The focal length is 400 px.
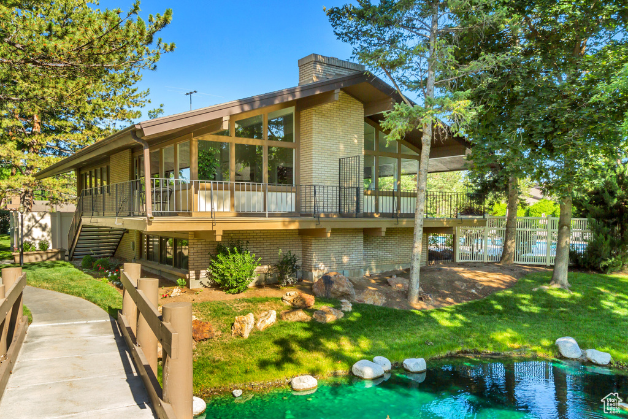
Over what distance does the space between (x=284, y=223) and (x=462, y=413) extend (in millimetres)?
6468

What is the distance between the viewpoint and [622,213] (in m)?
16.8

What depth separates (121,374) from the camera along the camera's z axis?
14.6 ft

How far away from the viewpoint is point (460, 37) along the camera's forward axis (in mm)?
14430

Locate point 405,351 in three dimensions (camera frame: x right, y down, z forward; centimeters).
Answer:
(217, 335, 955)

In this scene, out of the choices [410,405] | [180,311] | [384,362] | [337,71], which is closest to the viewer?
[180,311]

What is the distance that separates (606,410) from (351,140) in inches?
413

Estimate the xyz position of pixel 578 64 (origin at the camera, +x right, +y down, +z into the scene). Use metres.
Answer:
(8.22, -4.51, 12.52)

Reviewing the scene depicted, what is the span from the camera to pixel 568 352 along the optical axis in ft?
32.5

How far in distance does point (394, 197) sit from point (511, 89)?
5.65 metres

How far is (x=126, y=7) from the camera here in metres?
12.2

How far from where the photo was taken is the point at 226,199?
1223cm

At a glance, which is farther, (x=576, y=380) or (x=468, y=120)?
(x=468, y=120)

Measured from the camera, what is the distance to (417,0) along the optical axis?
1241cm

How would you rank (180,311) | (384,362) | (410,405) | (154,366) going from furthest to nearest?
(384,362)
(410,405)
(154,366)
(180,311)

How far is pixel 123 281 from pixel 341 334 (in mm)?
5756

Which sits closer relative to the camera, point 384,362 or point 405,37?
point 384,362

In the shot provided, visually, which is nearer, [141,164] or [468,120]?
[468,120]

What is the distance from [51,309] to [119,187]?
8.75 metres

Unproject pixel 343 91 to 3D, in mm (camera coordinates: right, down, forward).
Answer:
(1051, -4250, 14555)

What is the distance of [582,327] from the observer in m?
11.3

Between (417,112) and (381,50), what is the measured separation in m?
2.68

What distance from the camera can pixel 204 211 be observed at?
1181 cm
